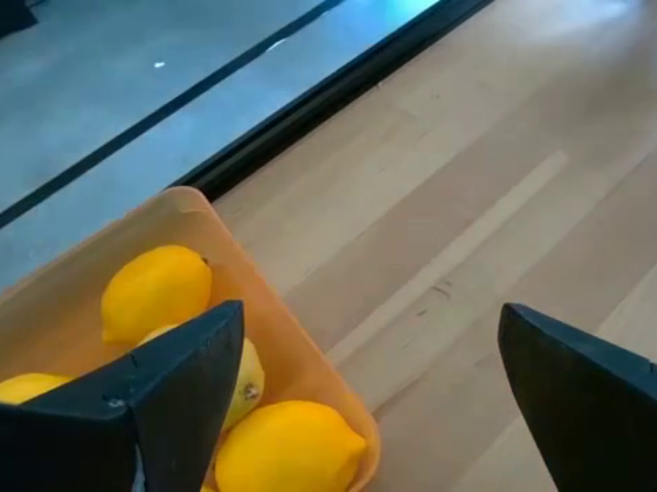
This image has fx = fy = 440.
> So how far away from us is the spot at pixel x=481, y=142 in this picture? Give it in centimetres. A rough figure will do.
33 centimetres
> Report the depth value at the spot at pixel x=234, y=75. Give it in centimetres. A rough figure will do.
176 centimetres
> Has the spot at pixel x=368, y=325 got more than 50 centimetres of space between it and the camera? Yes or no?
No
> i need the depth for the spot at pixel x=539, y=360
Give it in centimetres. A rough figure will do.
9 centimetres
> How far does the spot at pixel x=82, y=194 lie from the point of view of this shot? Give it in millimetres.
1527 millimetres
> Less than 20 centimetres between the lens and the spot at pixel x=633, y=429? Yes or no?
Yes
